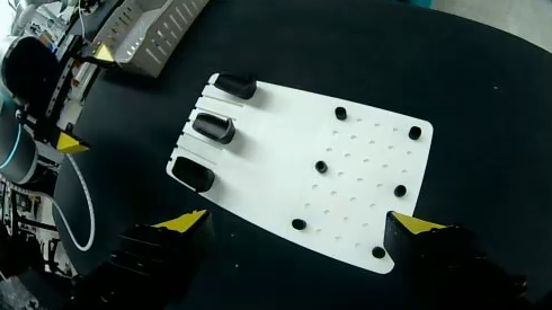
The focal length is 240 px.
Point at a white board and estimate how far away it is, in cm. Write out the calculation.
Location: (267, 183)
Endpoints: (274, 232), (324, 96)
Span in the image = √((324 - 274)² + (232 - 96)²) = 145 px
Real span ≈ 15.7 cm
Distance from the camera = focal length × real span / span in the image = 240 × 15.7 / 145 = 26.0 cm
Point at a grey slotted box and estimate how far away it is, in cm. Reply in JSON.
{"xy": [140, 50], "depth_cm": 32.8}
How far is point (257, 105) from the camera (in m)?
0.29
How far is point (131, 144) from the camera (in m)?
0.34
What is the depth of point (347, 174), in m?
0.23
